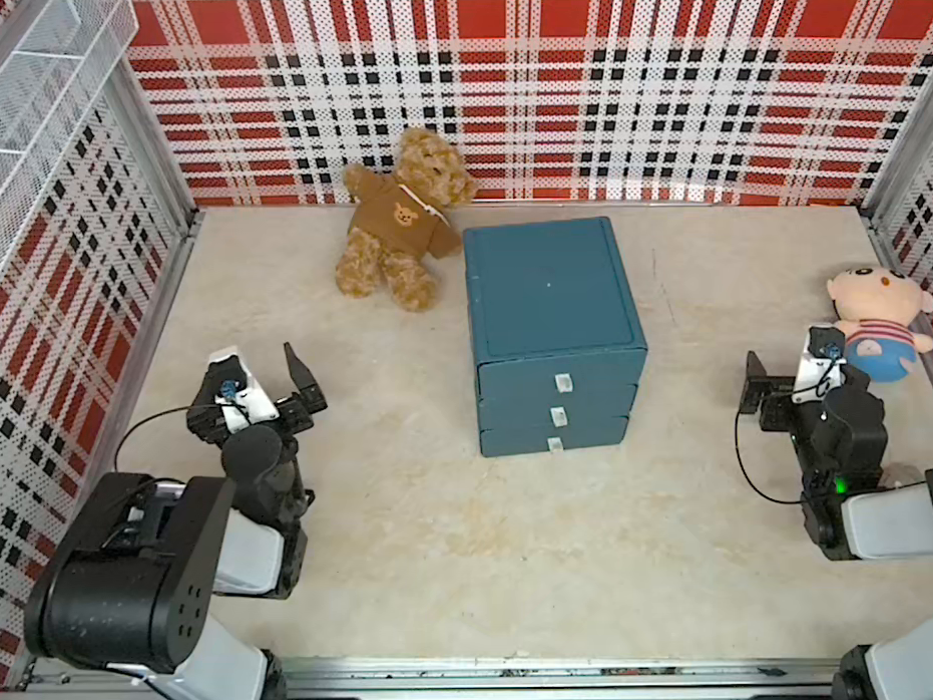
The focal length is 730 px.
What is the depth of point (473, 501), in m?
0.912
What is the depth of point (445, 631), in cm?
81.6
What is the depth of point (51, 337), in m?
0.927
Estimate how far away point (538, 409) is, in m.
0.868
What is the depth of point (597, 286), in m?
0.853
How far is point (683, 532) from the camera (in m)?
0.897
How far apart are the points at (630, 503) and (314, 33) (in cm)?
76.4
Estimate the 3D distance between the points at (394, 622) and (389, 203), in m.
0.585
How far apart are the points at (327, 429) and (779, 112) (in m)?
0.836
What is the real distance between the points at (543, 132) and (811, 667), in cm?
81.8
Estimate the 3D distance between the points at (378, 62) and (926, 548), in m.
0.889
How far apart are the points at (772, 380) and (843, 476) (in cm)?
14.4
